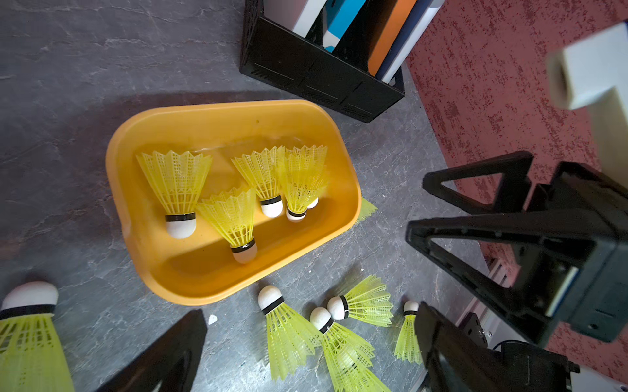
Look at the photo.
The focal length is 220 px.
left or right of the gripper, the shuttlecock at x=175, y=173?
Left
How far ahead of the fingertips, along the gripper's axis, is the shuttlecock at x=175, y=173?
12.5 cm
